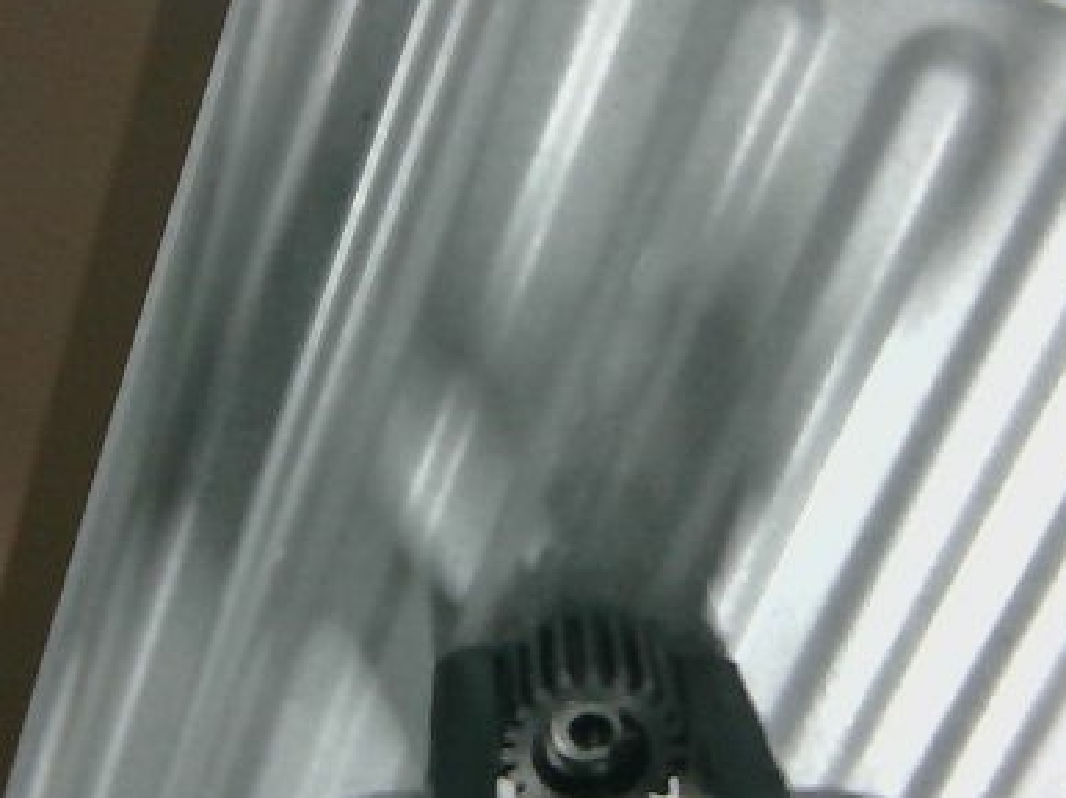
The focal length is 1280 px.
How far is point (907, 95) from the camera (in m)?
0.13
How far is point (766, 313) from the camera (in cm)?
13.9
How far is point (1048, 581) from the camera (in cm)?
14.8
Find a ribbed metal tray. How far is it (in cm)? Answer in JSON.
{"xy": [777, 172], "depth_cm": 13.4}
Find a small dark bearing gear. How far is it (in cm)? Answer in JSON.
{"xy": [592, 738], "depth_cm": 14.6}
